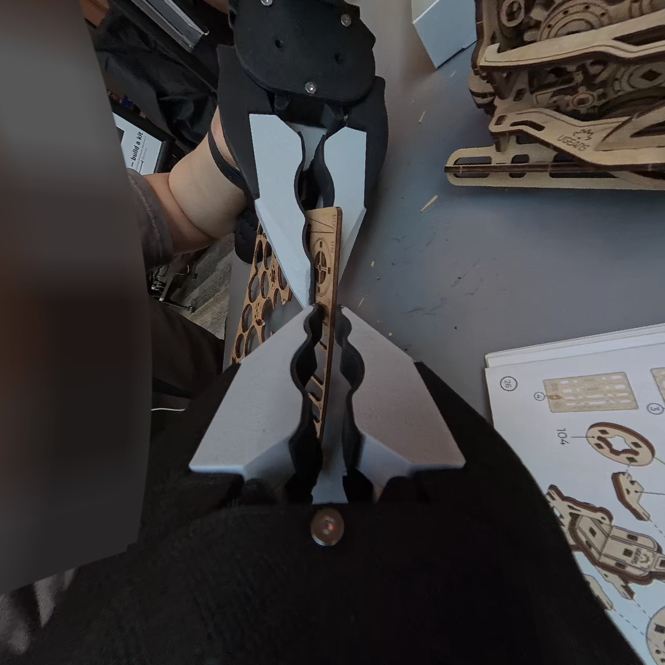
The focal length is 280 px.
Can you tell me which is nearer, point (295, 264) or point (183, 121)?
point (295, 264)

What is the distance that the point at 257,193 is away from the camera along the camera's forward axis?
0.141m

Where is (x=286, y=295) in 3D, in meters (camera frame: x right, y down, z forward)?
(-0.034, -0.028, 0.207)

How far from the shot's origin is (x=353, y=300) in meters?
0.204

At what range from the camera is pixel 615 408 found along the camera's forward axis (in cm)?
9.7

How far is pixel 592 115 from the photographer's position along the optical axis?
106mm

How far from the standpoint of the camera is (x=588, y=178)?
0.111 m

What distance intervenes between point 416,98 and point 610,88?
144 mm

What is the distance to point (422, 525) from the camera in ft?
0.165

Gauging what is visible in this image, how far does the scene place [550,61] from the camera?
3.49 inches

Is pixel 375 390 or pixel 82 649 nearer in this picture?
pixel 82 649

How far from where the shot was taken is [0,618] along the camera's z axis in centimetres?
18.2

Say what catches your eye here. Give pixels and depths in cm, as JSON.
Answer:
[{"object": "model", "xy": [572, 90], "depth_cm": 9.7}]

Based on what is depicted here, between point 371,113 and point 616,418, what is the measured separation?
179mm

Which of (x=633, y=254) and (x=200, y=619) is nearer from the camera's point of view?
(x=200, y=619)

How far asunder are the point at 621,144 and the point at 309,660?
144mm

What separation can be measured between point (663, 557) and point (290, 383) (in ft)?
0.390

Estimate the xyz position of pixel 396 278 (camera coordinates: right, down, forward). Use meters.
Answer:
(0.042, -0.035, 0.182)
